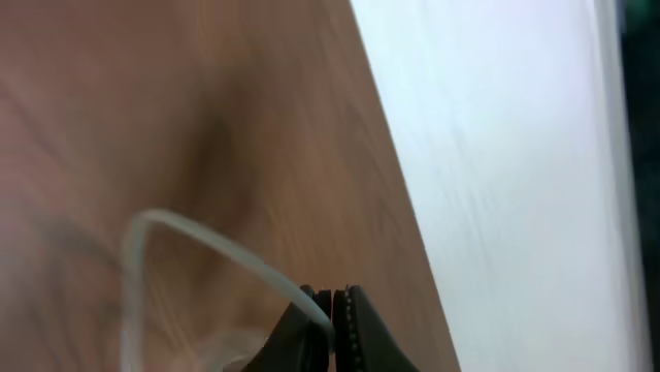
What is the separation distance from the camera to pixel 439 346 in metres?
0.823

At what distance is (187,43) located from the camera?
0.417 m

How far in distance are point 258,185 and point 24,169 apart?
0.251m

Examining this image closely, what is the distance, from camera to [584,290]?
0.598 m

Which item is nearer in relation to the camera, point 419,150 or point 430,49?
point 430,49

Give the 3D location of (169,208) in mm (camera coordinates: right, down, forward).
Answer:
(-193, 26, 396)

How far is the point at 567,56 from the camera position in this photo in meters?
0.467

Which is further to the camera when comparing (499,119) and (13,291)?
(499,119)

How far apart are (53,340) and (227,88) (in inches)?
13.20

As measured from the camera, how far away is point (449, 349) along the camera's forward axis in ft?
2.807

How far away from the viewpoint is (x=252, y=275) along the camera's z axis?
469 mm

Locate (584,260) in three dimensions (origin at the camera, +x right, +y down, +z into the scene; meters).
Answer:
(0.436, 0.129, 0.574)

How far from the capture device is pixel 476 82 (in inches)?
21.98

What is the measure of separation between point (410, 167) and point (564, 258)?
1.064 feet

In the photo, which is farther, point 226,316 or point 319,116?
point 319,116

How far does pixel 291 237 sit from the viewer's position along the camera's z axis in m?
0.519

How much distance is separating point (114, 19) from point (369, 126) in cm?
43.9

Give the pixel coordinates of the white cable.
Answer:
[228, 251]
